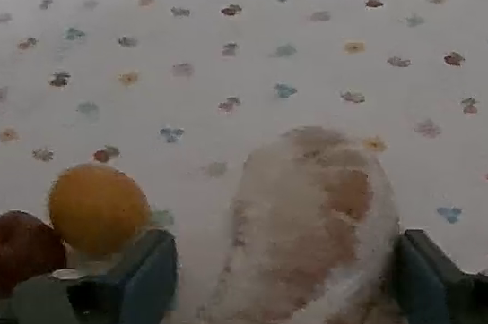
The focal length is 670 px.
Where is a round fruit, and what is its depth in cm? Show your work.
Pixel: (97, 207)
Opposite edges: (63, 240), (127, 176)
Apparent size = sqrt((127 - 63)**2 + (240 - 176)**2) = 91 px
Actual size ~ 2.3 cm
Distance = focal length * actual size / apparent size = 670 * 2.3 / 91 = 16.9 cm
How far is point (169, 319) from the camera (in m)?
0.154
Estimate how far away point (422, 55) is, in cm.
23.7
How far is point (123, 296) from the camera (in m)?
0.099
